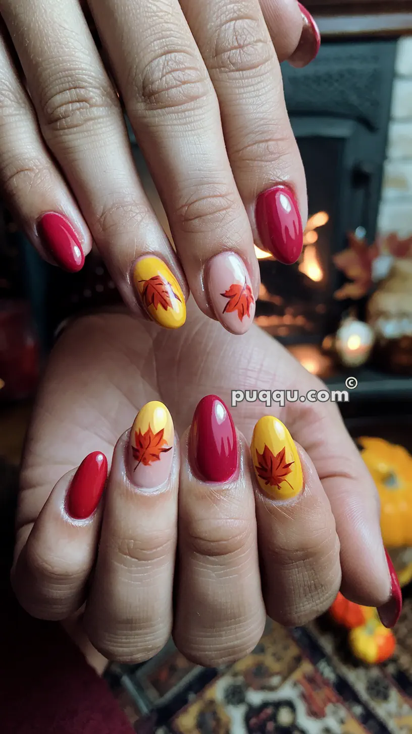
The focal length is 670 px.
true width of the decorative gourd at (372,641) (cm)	6.0
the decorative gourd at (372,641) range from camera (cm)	84.6
